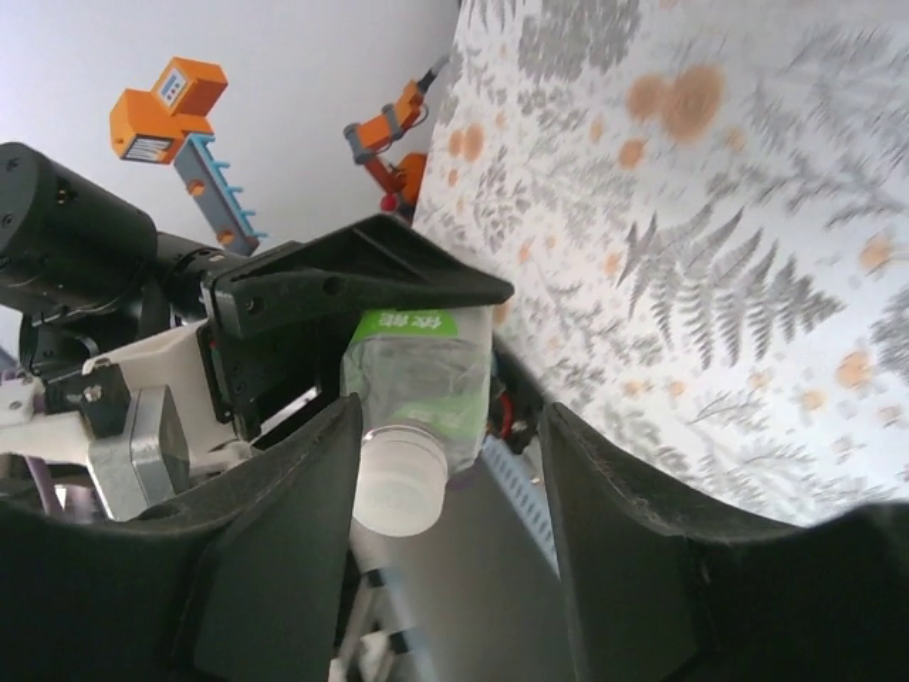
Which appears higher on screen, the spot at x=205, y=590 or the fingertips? In the photo, the fingertips appear higher than the spot at x=205, y=590.
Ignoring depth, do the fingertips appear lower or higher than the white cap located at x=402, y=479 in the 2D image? In the 2D image, the fingertips appear higher than the white cap located at x=402, y=479.
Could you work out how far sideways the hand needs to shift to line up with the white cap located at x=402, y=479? Probably 15mm to the left.
